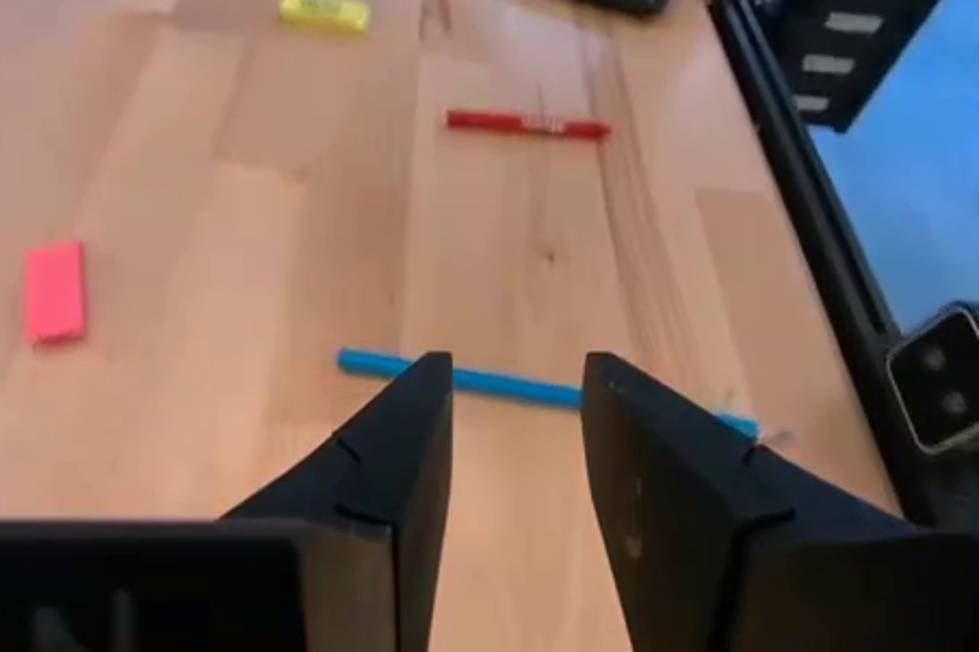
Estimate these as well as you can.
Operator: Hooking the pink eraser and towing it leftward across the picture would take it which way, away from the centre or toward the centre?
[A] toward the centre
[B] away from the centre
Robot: B
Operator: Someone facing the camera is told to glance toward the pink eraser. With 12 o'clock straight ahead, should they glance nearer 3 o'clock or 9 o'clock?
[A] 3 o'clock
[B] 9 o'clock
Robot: A
